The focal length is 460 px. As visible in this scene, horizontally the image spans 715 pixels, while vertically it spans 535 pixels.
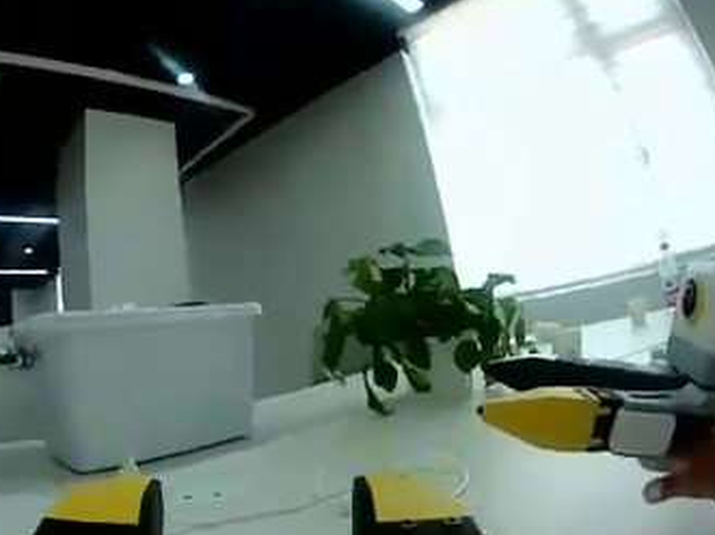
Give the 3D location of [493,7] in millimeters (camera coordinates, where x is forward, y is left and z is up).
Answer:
(2411, -922, 1567)

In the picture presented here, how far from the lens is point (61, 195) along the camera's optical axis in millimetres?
2835

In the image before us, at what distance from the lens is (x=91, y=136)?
2.592 m

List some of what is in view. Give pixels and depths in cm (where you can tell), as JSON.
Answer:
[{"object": "potted plant", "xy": [407, 326], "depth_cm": 83.4}, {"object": "thin white cable", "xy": [288, 505]}]

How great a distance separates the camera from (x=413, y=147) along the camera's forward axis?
2756 mm

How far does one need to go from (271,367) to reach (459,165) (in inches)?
81.48

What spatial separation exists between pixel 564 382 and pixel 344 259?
2.826 m

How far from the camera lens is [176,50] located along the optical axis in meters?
2.650

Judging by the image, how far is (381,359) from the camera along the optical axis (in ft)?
3.157

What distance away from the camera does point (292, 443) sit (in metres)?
0.678

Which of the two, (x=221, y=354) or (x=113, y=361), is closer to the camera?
(x=113, y=361)

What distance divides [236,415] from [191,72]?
2.709 m

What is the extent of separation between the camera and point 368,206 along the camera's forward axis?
2.966 metres

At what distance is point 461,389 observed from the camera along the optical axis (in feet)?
2.776

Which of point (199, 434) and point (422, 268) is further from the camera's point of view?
point (422, 268)

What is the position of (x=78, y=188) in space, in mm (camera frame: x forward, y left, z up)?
(2589, 1830, 532)

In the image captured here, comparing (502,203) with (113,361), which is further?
(502,203)

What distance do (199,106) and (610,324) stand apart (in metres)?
3.284
